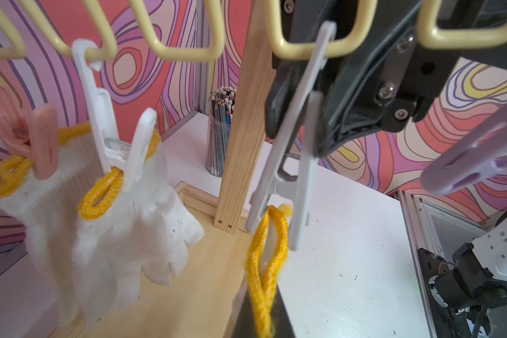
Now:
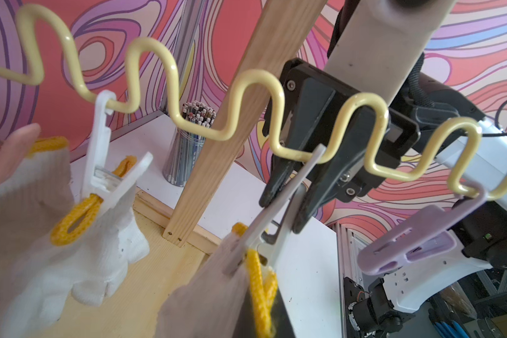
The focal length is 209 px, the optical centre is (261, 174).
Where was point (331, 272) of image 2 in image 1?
[400, 244]
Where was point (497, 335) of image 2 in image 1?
out of view
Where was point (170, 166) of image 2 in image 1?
[210, 158]
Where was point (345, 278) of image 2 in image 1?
[419, 250]
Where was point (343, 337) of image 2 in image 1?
[427, 315]
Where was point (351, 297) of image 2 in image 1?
[430, 270]
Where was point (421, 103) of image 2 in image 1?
out of view
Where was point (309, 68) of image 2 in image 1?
out of view
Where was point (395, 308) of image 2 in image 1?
[496, 277]
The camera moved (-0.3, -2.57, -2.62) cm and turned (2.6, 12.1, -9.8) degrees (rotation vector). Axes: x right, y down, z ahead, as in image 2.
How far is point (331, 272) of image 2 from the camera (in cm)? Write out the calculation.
Same point in image 1: (400, 244)
Lens distortion: small, but non-square pixels can throw off triangulation
Depth by eye ≈ 60.7 cm
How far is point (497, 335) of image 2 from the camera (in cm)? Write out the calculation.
Same point in image 1: out of view, so can't triangulate
Depth by eye ≈ 170.3 cm
